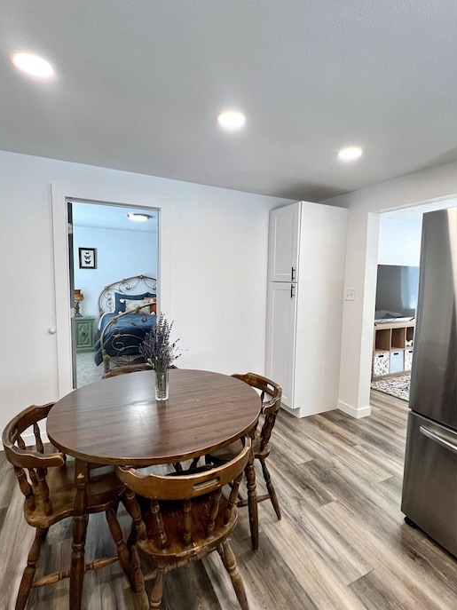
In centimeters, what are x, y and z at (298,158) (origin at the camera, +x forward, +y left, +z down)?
(245, -56, -117)

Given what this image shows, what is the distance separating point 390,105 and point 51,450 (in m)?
3.51

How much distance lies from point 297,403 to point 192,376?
1.57 meters

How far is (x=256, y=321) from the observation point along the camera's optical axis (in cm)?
368

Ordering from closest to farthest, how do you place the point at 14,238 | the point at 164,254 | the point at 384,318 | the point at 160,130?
the point at 160,130
the point at 14,238
the point at 164,254
the point at 384,318

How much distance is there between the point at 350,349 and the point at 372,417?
0.80 metres

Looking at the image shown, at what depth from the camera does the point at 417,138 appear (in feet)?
6.64

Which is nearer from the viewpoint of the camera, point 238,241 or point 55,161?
point 55,161

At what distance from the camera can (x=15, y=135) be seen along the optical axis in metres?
2.18

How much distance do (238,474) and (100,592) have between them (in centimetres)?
98

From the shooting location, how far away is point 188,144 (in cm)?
224

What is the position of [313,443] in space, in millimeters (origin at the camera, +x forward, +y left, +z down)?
(2826, -791, 1281)

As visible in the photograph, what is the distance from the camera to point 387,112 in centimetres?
171

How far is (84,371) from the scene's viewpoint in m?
4.84

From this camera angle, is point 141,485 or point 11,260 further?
point 11,260

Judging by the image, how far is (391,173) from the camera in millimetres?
2730

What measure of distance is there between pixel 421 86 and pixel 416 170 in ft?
4.46

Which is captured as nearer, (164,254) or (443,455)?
(443,455)

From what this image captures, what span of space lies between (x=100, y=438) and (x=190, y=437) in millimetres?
383

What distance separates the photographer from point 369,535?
1816 mm

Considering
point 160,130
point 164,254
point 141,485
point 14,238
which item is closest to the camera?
point 141,485

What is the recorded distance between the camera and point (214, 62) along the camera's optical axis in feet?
4.49

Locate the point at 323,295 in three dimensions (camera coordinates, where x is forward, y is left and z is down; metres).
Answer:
(3.36, -1.05, -0.11)
